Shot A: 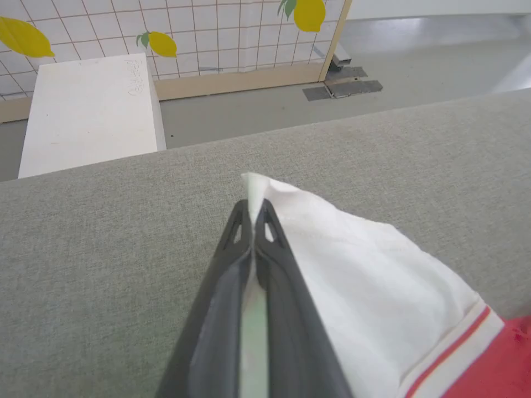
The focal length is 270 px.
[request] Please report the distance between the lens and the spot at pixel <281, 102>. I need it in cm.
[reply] 74.6 cm or so.
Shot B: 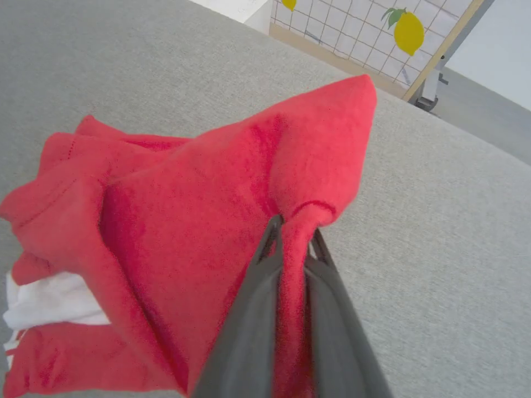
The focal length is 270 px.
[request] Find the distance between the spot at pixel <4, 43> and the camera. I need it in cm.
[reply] About 26.5 cm.
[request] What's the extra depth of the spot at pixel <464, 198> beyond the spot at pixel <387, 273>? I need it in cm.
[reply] 4.8 cm farther.
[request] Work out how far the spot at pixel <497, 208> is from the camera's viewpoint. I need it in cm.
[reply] Maybe 26.4 cm.
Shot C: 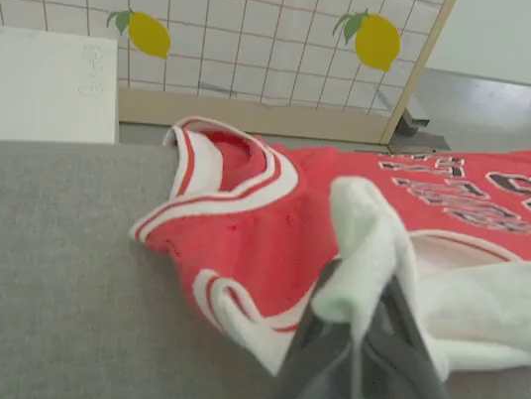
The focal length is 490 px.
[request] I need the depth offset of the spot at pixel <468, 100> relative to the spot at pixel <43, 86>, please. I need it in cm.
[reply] Around 54.1 cm deeper.
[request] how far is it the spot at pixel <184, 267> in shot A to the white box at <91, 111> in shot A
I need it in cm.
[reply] They're about 46.9 cm apart.
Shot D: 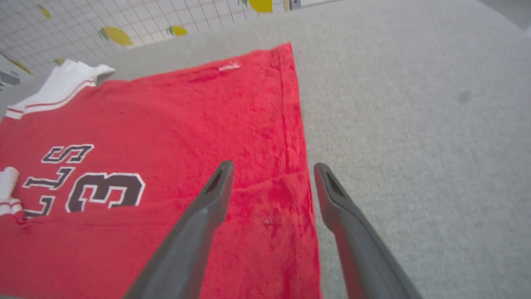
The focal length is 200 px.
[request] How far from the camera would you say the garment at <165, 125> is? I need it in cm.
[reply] Looks like 21.5 cm.
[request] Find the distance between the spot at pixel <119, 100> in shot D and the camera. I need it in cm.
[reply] Around 24.8 cm.
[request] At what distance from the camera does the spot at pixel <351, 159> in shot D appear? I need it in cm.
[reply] Somewhere near 16.2 cm.
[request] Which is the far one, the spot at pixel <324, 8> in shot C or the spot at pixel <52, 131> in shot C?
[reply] The spot at pixel <324, 8> in shot C sits farther back.
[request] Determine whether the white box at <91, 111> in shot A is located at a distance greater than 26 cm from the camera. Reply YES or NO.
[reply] YES.
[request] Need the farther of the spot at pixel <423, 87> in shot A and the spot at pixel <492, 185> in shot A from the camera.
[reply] The spot at pixel <423, 87> in shot A is the more distant one.
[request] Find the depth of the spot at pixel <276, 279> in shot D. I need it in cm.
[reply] Maybe 12.7 cm.
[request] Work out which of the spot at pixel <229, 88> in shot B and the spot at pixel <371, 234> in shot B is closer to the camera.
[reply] The spot at pixel <371, 234> in shot B is closer.
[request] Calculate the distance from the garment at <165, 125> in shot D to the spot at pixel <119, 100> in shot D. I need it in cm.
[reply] ~8.9 cm
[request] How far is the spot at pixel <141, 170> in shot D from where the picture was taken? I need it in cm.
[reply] The spot at pixel <141, 170> in shot D sits about 19.1 cm away.
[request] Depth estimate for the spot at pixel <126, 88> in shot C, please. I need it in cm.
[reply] I'd say 76.8 cm.
